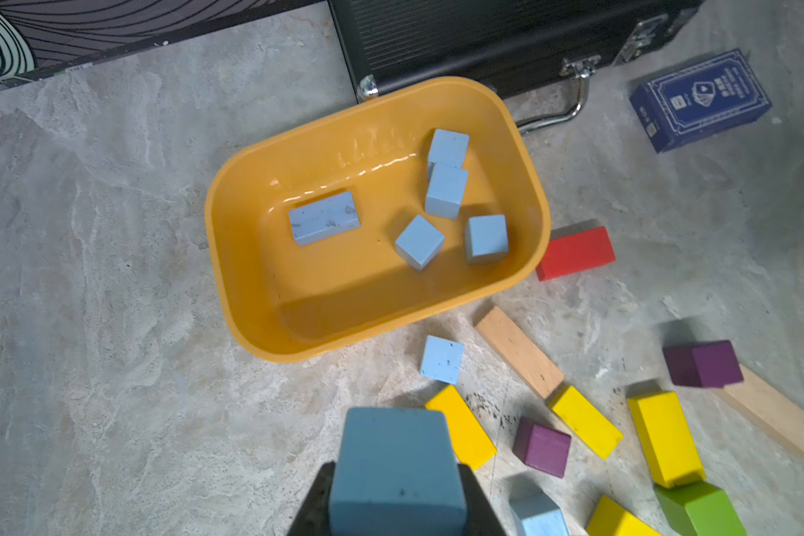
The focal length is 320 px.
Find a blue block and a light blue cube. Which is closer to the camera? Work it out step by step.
Blue block: pixel (325, 218), depth ≈ 29.1 cm
Light blue cube: pixel (484, 230), depth ≈ 26.4 cm
Compare the depths: 26.4 < 29.1
Answer: light blue cube
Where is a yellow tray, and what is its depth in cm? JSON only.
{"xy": [316, 297], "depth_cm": 29.5}
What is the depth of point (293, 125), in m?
0.33
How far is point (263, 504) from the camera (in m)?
0.27
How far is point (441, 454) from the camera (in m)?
0.09
